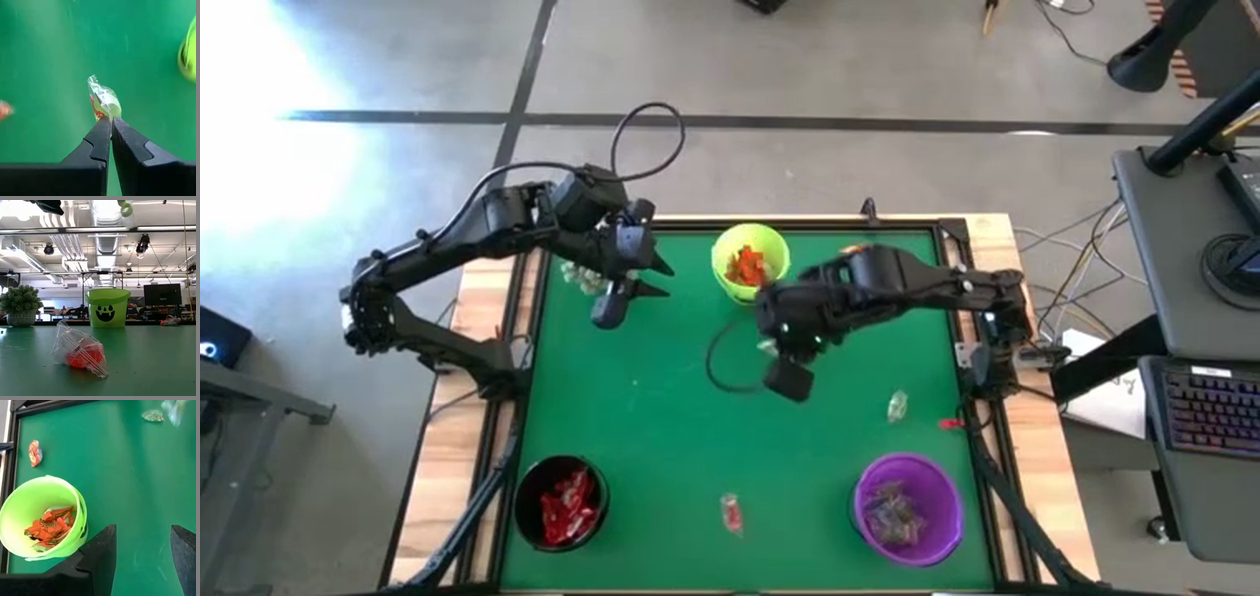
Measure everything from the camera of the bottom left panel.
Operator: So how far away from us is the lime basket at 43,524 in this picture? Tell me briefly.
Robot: Maybe 41.7 centimeters.
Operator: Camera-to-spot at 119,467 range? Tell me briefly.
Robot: It's about 49.5 centimeters away.
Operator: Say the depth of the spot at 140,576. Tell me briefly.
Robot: 37.6 centimeters.
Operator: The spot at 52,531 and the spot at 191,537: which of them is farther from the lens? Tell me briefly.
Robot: I think the spot at 52,531.
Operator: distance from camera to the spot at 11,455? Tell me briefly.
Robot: 58.2 centimeters, roughly.
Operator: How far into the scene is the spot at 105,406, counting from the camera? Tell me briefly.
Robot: Close to 60.4 centimeters.
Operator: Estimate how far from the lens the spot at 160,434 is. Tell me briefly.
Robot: Maybe 51.1 centimeters.
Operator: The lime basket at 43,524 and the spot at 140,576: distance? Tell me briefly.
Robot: Around 22.0 centimeters, point to point.
